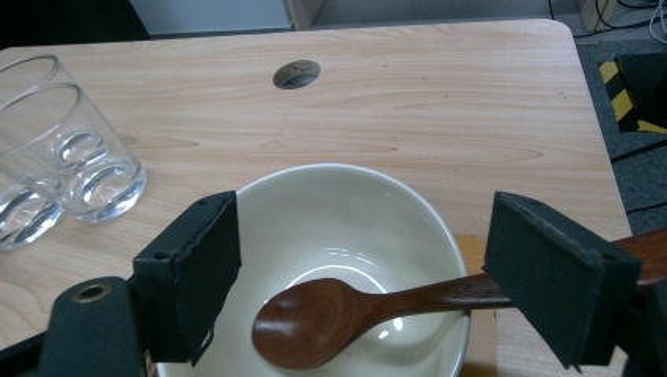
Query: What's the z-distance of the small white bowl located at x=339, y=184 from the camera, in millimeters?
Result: 169 mm
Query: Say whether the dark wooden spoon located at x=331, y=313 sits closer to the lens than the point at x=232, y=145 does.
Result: yes
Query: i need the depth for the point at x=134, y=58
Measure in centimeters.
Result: 43.9 cm
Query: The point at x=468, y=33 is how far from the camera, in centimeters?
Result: 33.3 cm
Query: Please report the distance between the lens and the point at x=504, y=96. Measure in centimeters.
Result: 27.1 cm
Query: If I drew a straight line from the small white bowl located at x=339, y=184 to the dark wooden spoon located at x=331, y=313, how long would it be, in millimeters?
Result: 60 mm
